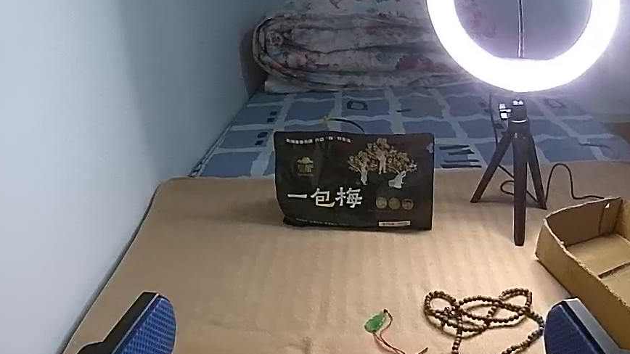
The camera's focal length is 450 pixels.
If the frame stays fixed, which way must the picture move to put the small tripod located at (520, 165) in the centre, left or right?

left

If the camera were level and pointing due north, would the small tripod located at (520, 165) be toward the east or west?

east

